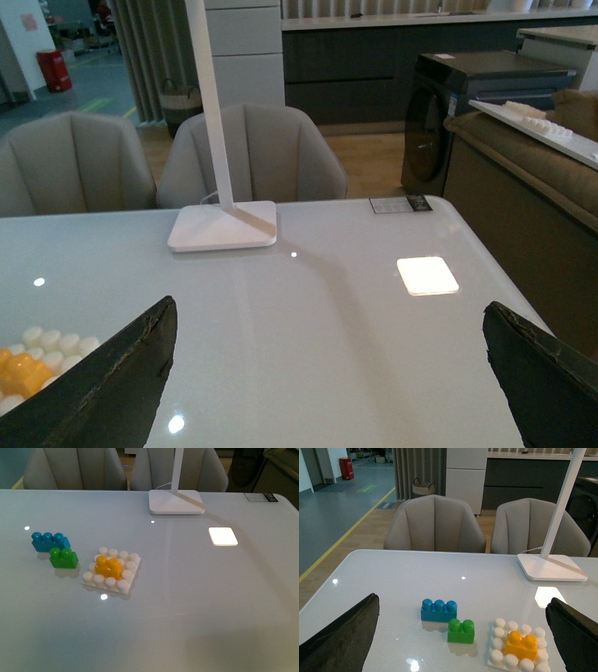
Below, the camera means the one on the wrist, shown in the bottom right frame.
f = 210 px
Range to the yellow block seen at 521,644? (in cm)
45.1 centimetres.
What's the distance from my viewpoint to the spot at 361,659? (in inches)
Somewhere near 3.3 inches.
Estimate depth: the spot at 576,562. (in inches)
Somewhere near 33.6 inches.
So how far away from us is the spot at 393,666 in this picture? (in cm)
43.8 centimetres from the camera.
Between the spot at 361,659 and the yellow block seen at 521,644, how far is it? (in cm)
Roughly 44.1 centimetres.
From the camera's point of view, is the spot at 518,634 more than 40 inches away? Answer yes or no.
No.
